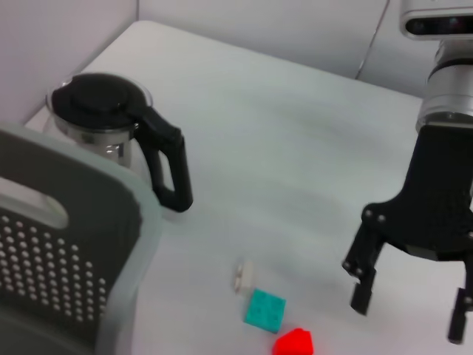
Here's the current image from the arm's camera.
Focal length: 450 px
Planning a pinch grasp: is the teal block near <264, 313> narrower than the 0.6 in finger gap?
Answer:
no
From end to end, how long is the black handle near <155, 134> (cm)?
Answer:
~10.8 cm
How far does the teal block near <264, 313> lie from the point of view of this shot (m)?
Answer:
~0.394 m
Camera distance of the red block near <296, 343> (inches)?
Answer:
~14.7 in
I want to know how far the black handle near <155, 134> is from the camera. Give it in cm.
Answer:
~39.0 cm
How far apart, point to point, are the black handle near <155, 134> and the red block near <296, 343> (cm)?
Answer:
~21.2 cm
